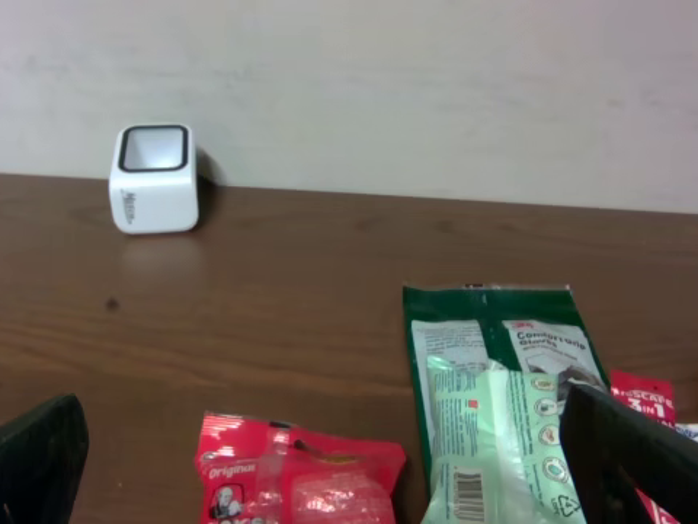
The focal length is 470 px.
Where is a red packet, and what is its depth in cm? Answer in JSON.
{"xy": [297, 473], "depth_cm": 22.6}
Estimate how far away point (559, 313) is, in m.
0.368
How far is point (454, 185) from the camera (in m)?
0.593
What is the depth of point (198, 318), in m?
0.391
